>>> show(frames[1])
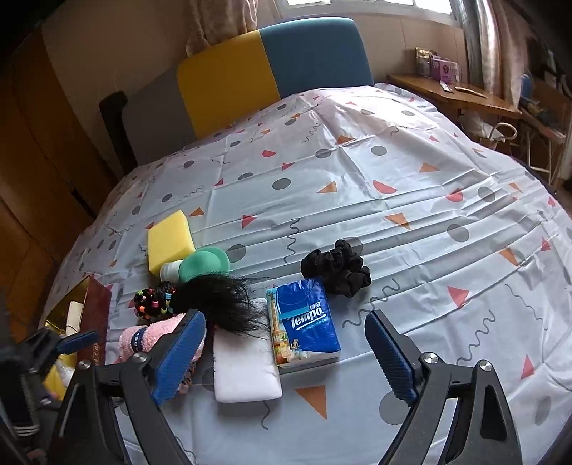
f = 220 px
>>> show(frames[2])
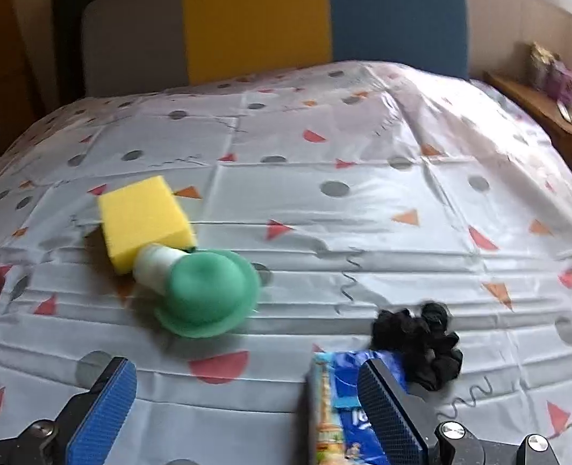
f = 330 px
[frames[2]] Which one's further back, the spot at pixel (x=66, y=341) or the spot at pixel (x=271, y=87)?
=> The spot at pixel (x=271, y=87)
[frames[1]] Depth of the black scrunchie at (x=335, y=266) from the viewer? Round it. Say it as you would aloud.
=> Nineteen centimetres
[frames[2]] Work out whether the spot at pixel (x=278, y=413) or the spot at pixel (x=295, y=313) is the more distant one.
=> The spot at pixel (x=295, y=313)
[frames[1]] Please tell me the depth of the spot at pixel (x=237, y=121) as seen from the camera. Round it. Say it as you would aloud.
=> Seventy-one centimetres
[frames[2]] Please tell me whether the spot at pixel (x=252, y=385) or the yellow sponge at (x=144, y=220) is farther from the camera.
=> The yellow sponge at (x=144, y=220)
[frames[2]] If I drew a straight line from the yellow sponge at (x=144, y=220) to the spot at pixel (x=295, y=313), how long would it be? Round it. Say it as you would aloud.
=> Fourteen centimetres
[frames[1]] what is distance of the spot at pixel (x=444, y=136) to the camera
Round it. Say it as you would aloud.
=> Thirty centimetres
